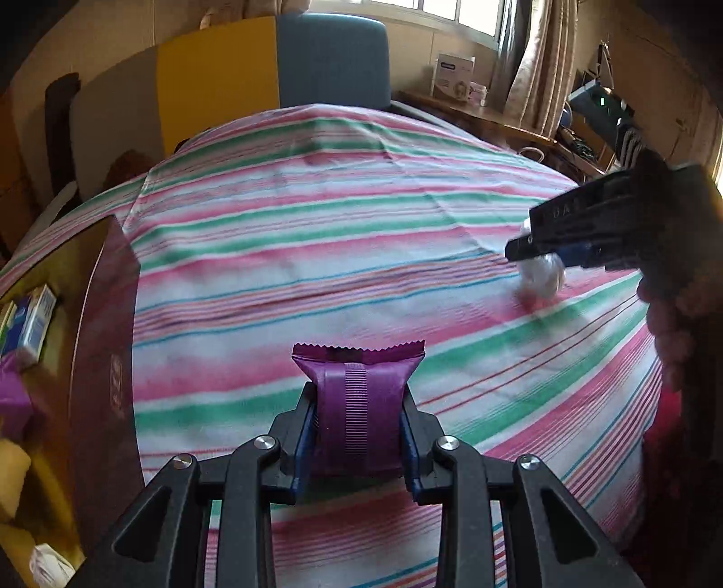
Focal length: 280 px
What's the range from the camera to the surface at [223, 467]? In millimetres, please. Digits only. -> 68
Tell me the distance from the camera to the surface at [556, 415]. In millimetres, please. Digits only. -> 129
Please report the distance between the lens and the surface at [327, 501]. In millimetres, please. Digits only. -> 101
What distance is the surface at [462, 393] from the camera at? In millimetres, please. Digits only. -> 140
Is the surface at [343, 508] less than 60 mm away from where the picture was taken? -> no
